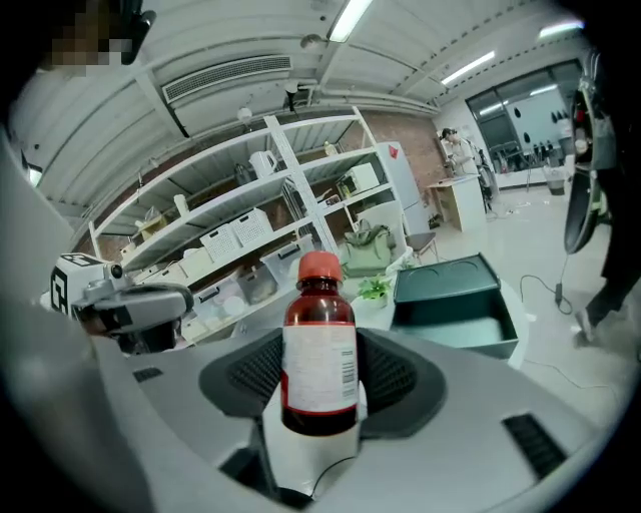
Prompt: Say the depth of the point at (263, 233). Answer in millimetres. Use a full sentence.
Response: The distance from the camera to the point at (263, 233) is 1097 millimetres.

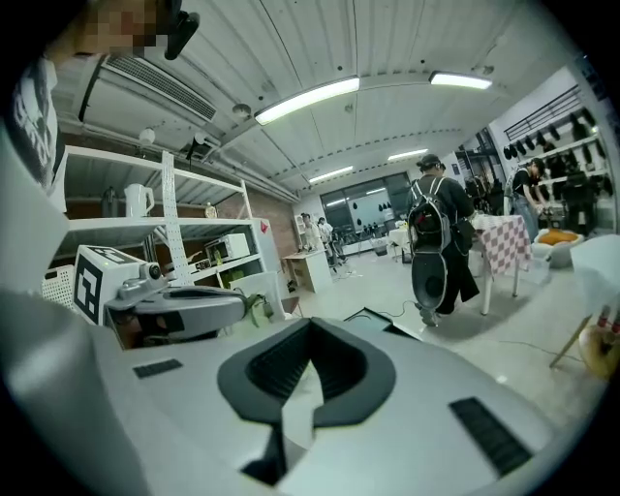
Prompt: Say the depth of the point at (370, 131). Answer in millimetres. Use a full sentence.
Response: The distance from the camera to the point at (370, 131) is 2412 millimetres.

